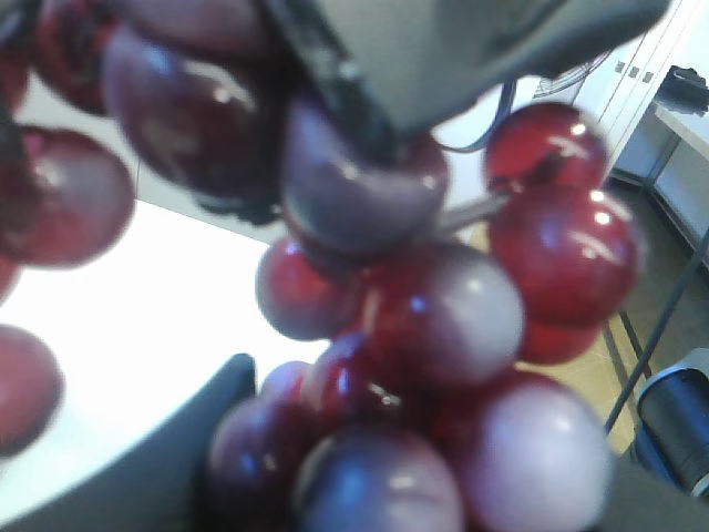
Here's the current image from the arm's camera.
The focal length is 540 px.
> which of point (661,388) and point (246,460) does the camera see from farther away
Point (661,388).
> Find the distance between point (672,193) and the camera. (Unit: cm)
307.9 centimetres.
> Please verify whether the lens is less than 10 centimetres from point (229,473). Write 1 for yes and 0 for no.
1
